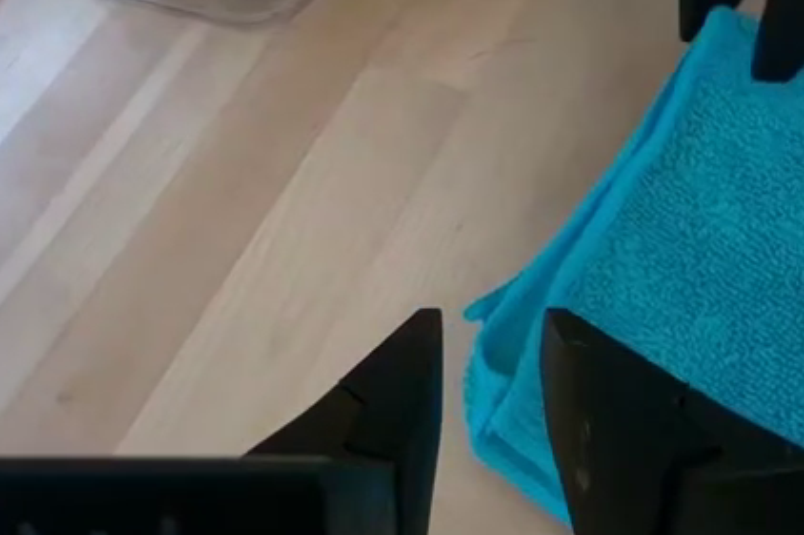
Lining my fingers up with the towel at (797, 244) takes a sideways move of 3.7 inches right.
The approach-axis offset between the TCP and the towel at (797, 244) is 2.7 inches.
